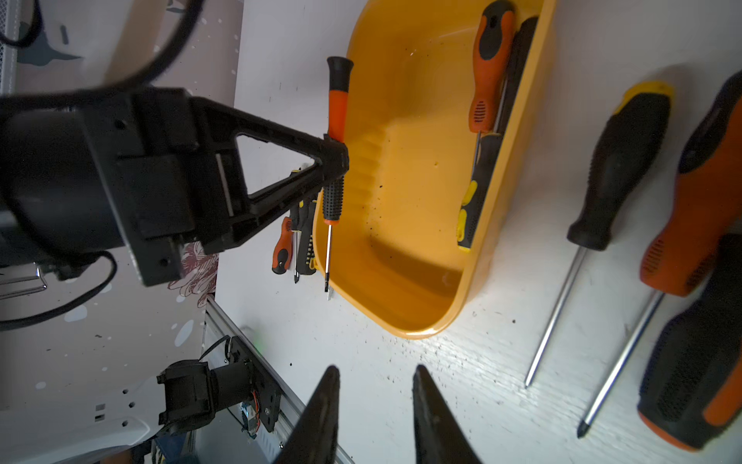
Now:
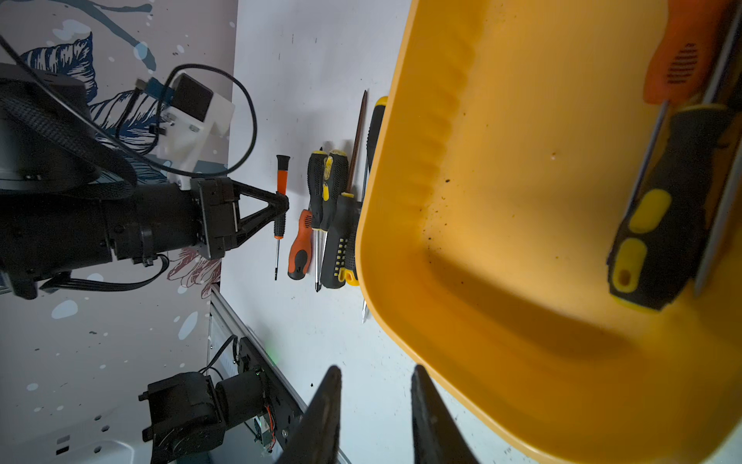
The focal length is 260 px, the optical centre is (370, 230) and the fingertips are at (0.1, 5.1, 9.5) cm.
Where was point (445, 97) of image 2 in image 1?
[377, 131]
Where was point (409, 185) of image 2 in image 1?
[355, 190]
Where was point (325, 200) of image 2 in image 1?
[301, 207]
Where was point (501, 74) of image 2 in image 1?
[409, 116]
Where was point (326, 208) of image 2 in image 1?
[301, 213]
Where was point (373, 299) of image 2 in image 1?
[333, 275]
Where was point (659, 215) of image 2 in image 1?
[472, 194]
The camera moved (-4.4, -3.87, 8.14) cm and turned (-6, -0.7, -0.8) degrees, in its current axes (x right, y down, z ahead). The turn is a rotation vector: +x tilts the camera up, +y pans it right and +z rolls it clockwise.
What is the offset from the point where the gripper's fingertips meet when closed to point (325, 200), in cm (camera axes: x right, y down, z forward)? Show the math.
Match in image 1: (301, 207)
Lens distortion: small
With the camera's turn undone = (301, 207) rotated by (6, 0.7, 0.8) degrees = (304, 178)
Shift in y = 178 - 200 = -22 px
Pixels from centre = 178 - 230 = -52 px
Depth = (focal length × move down - pixels from centre × move ahead) / shift = (260 × (-3.87) - (-52) × 8.14) / (-22) = (-1006.2 - (-423.28)) / (-22) = -582.92 / (-22) = 26.5 cm
Right of the camera ≈ -4.6 cm
Down from the camera ≈ -2.9 cm
Offset = (right, down, depth) - fingertips = (-4.6, -2.9, 26.5) - (0.1, 5.1, 9.5) = (-4.7, -8.0, 17.0) cm
Between the fingers? no
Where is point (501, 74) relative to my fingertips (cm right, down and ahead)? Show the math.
Match in image 1: (409, 116)
Lens distortion: small
With the camera's turn undone = (409, 116) rotated by (6, 0.7, 0.8) degrees = (416, 82)
Shift in x = 416 - 501 = -85 px
Pixels from centre = 416 - 370 = 46 px
Depth = (focal length × move right - pixels from centre × move ahead) / shift = (260 × (-4.4) - 46 × 8.14) / (-85) = (-1144 - 374.44) / (-85) = -1518.44 / (-85) = 17.9 cm
Right of the camera ≈ 9.1 cm
Down from the camera ≈ -10.0 cm
Offset = (right, down, depth) - fingertips = (9.1, -10.0, 17.9) - (0.1, 5.1, 9.5) = (9.0, -15.1, 8.4) cm
Between the fingers? no
